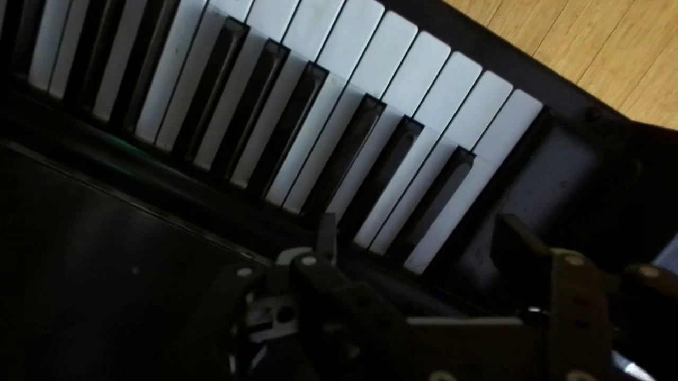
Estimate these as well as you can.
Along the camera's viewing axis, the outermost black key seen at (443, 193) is 26.6 centimeters out.
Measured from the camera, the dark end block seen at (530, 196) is 26.4 centimeters away.
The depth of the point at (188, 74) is 24.7 centimeters.
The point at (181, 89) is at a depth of 25.0 centimeters.
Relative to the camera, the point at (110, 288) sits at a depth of 19.5 centimeters.
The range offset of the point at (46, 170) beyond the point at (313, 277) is 6.9 centimeters.
